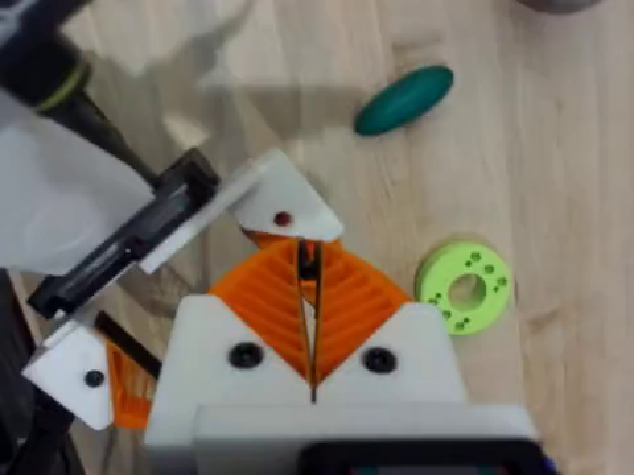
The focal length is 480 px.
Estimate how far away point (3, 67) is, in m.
0.101
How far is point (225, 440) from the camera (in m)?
0.104
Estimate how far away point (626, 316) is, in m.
0.503
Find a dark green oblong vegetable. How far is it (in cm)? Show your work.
Position in the image: (403, 102)
Edge pixels: (356, 133), (450, 70)
Apparent size = sqrt((450 - 356)^2 + (133 - 70)^2) = 113 px
Real size: about 9.0 cm
Depth = focal length * real size / apparent size = 480 * 9.0 / 113 = 38.2 cm
